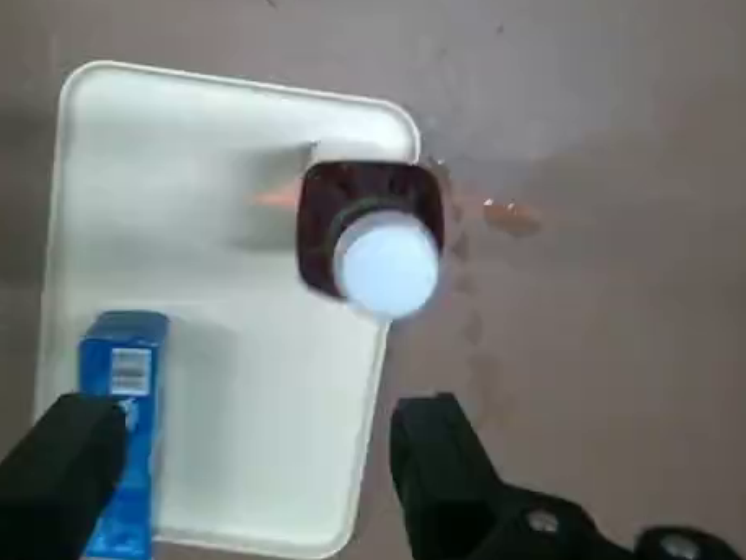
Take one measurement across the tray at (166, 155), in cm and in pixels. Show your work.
True size ≈ 38.5 cm
Edge pixels: (178, 542), (245, 82)
Size in pixels = √((245 − 178)² + (542 − 82)²) = 465 px
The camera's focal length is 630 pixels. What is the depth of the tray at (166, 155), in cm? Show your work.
Distance from the camera = focal length × true size ÷ size in pixels = 630 × 38.5 ÷ 465 = 52.2 cm
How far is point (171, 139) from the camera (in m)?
0.474
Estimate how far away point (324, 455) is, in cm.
51.5
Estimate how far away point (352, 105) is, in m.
0.469
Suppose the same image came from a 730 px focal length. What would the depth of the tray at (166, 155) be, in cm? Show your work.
Distance from the camera = focal length × true size ÷ size in pixels = 730 × 38.5 ÷ 465 = 60.4 cm
